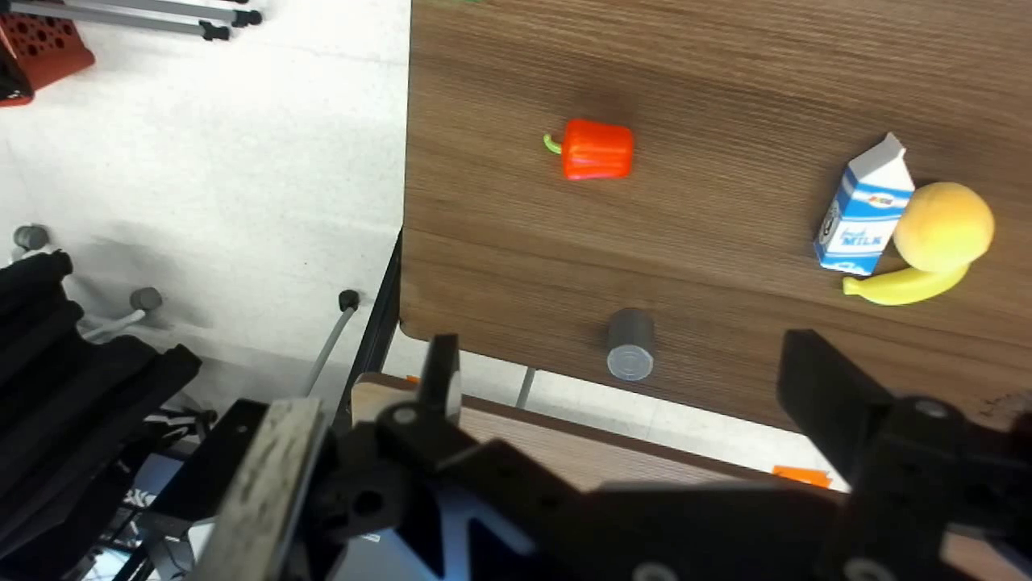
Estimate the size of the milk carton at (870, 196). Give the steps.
True span ≈ 10.4 cm
Opposite edges: (834, 270), (899, 141)
Apparent span = √((899 - 834)² + (270 - 141)²) = 144 px
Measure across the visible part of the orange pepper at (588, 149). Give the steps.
True span ≈ 4.5 cm
Opposite edges: (588, 121), (588, 178)
Apparent span = 178 - 121 = 57 px
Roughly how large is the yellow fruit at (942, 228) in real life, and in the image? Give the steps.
True span ≈ 6.2 cm
Opposite edges: (906, 209), (985, 251)
Apparent span = √((985 - 906)² + (251 - 209)²) = 89 px
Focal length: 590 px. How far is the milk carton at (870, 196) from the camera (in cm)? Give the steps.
Distance = focal length · true span / apparent span = 590 · 10.4 / 144 = 42.6 cm
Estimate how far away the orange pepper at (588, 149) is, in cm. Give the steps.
Distance = focal length · true span / apparent span = 590 · 4.5 / 57 = 46.6 cm
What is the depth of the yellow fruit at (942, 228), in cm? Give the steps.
Distance = focal length · true span / apparent span = 590 · 6.2 / 89 = 41.1 cm
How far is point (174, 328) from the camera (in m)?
2.08
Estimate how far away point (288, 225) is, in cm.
172.5
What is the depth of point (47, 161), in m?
1.79
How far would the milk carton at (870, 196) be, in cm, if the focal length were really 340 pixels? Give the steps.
Distance = focal length · true span / apparent span = 340 · 10.4 / 144 = 24.6 cm
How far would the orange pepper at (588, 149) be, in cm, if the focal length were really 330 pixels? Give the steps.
Distance = focal length · true span / apparent span = 330 · 4.5 / 57 = 26.1 cm
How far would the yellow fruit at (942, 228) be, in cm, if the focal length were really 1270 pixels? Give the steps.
Distance = focal length · true span / apparent span = 1270 · 6.2 / 89 = 88.5 cm
